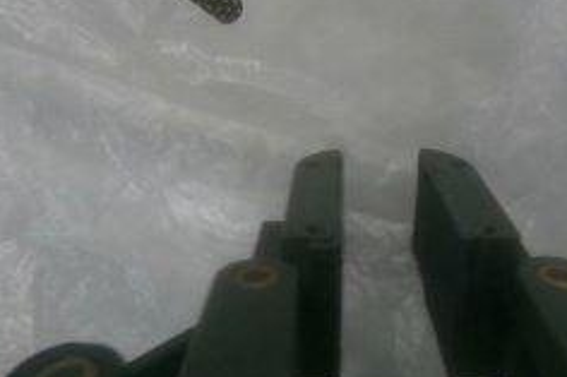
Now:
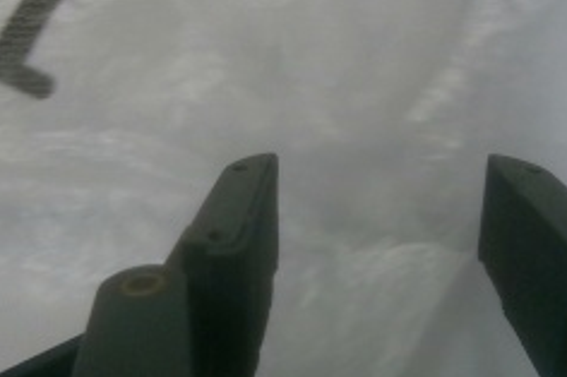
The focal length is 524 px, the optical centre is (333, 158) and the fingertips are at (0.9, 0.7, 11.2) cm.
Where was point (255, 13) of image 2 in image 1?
out of view
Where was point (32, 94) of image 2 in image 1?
[216, 16]
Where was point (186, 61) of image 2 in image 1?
[382, 3]
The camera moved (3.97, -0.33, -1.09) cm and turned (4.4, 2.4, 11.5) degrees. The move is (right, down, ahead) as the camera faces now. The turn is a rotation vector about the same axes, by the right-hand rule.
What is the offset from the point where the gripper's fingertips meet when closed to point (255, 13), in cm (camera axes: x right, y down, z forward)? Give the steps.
Match in image 1: out of view, so can't triangulate
Depth: about 14.3 cm
Right of the camera = (x - centre x) * depth / focal length = (255 - 333) * 14.3 / 524 = -2.1 cm
Down from the camera = (y - centre y) * depth / focal length = (13 - 158) * 14.3 / 524 = -4.0 cm
From the fingertips = (right, down, depth) - fingertips = (-2.1, -4.0, 14.3) - (0.9, 0.7, 11.2) = (-3.0, -4.7, 3.1) cm
If I closed now, would that point be between the fingertips? no
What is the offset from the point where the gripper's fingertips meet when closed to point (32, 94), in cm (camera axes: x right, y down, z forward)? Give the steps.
Match in image 1: (216, 16)
Lens distortion: small
Without the rotation = (216, 16) rotated by (-4.4, -2.4, -11.5) degrees = (173, 85)
Shift in x = 173 - 32 = 141 px
Pixels from centre = 173 - 333 = -160 px
Depth = (focal length * move right - pixels from centre * move ahead) / shift = (524 * 3.97 - (-160) * (-1.09)) / 141 = (2080.28 - 174.4) / 141 = 1905.88 / 141 = 13.5 cm
Right of the camera = (x - centre x) * depth / focal length = (32 - 333) * 13.5 / 524 = -7.8 cm
Down from the camera = (y - centre y) * depth / focal length = (94 - 158) * 13.5 / 524 = -1.6 cm
From the fingertips = (right, down, depth) - fingertips = (-7.8, -1.6, 13.5) - (0.9, 0.7, 11.2) = (-8.7, -2.3, 2.3) cm
If I closed now, would that point be between the fingertips? no
